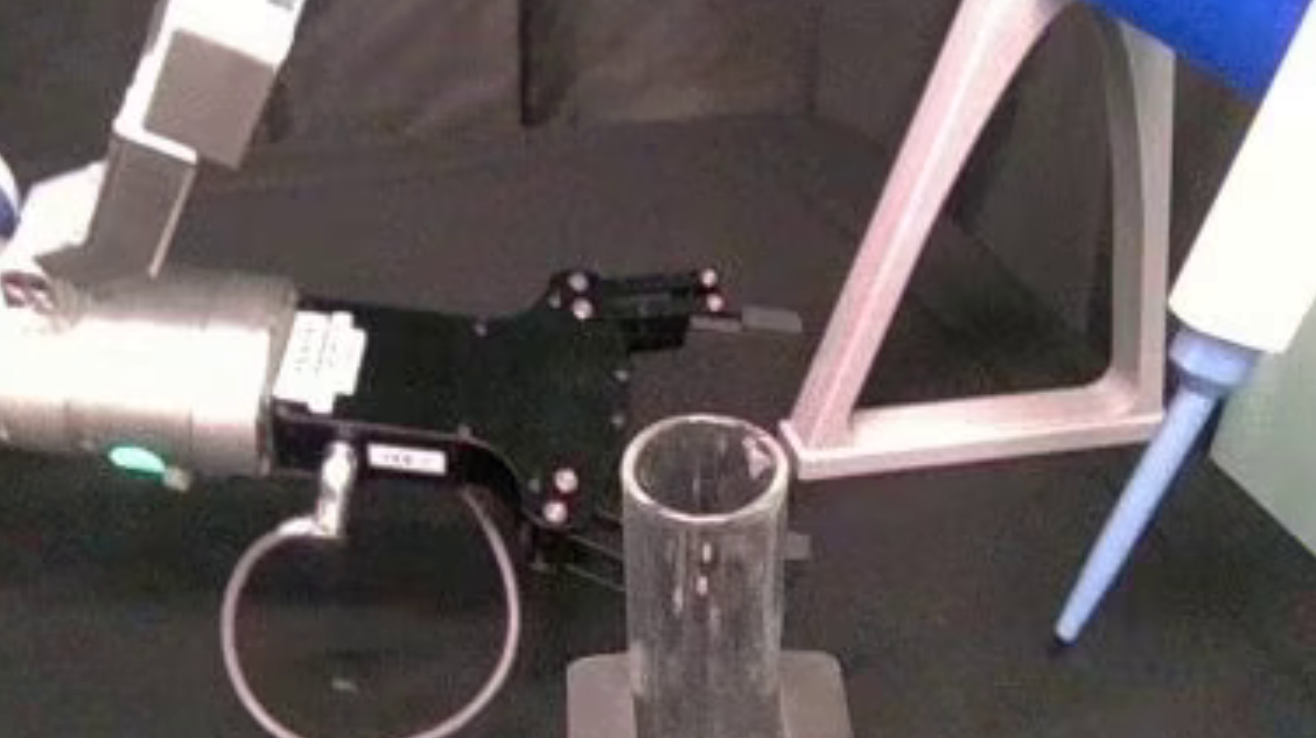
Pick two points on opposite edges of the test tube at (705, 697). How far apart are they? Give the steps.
Real size: about 1.5 cm
Edges: (635, 697), (778, 697)
Apparent size = 778 - 635 = 143 px
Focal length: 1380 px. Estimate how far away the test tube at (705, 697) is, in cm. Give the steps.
Distance = focal length * real size / apparent size = 1380 * 1.5 / 143 = 14.5 cm
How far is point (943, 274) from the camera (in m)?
0.680
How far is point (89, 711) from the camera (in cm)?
41.9
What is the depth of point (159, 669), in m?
0.436
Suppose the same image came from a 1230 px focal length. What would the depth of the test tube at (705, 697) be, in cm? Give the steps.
Distance = focal length * real size / apparent size = 1230 * 1.5 / 143 = 12.9 cm
